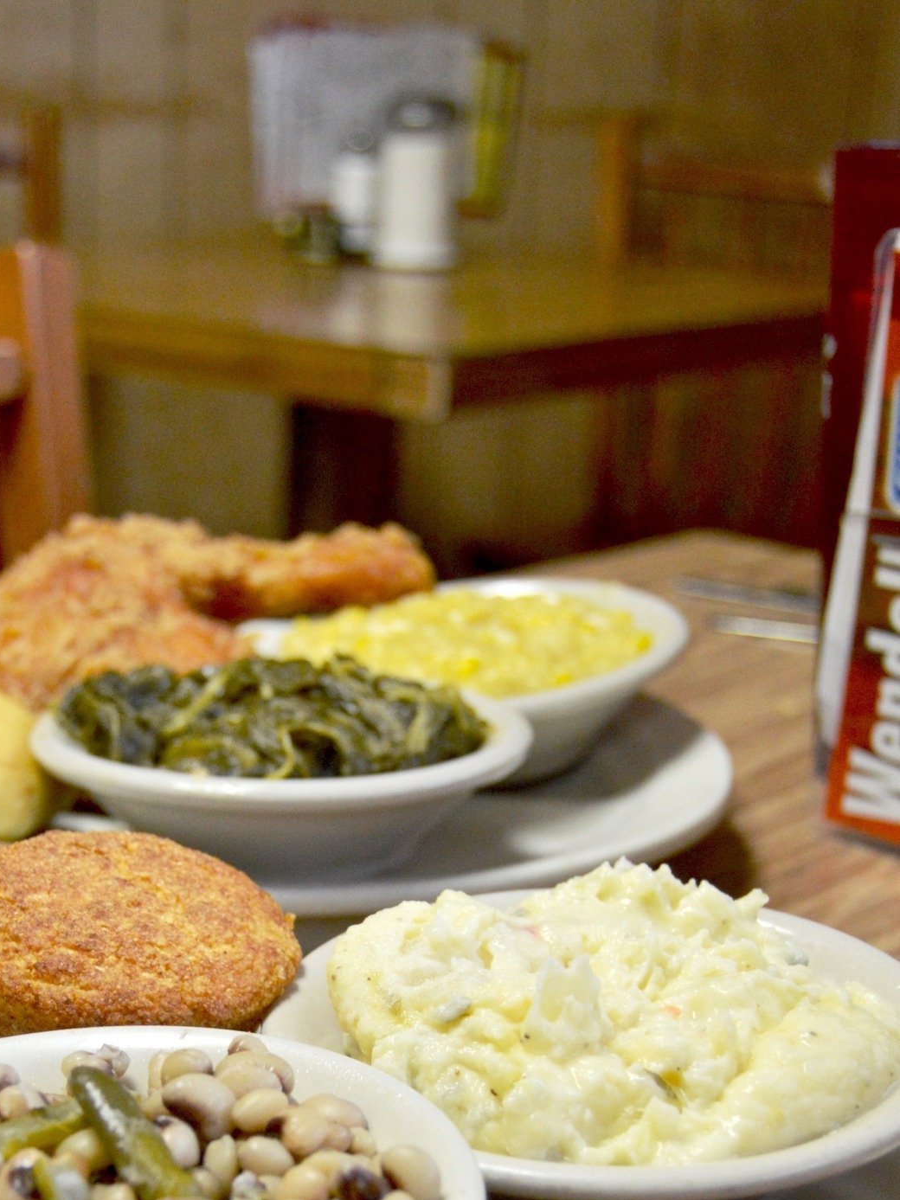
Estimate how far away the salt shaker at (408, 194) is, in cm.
173.4
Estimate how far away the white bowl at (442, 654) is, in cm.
63.4
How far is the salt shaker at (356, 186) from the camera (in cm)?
177.2
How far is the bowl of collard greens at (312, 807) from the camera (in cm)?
57.5
